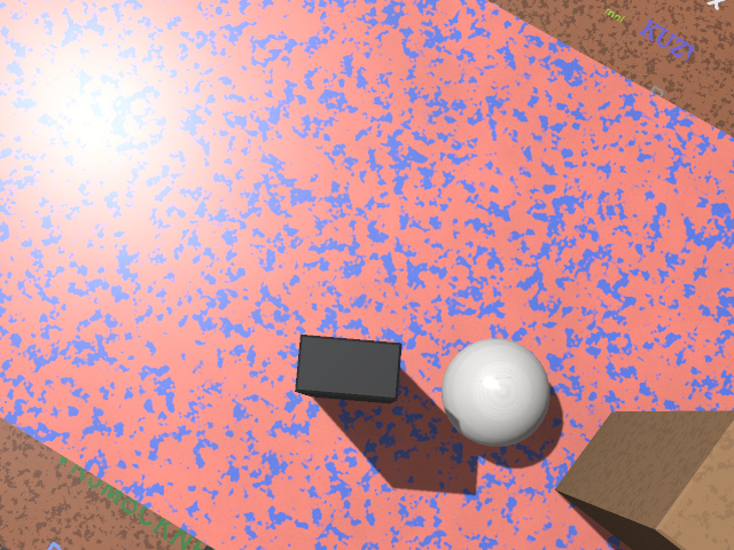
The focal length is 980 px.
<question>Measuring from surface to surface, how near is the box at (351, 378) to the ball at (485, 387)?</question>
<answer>18 millimetres</answer>
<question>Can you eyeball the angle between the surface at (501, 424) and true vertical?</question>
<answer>53 degrees</answer>
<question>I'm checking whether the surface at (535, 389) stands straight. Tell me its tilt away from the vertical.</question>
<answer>51 degrees</answer>
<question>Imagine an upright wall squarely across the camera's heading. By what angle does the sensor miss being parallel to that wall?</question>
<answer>82 degrees</answer>
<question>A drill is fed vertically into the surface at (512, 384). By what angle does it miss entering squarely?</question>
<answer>12 degrees</answer>
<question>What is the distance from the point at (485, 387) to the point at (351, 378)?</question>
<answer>71 millimetres</answer>
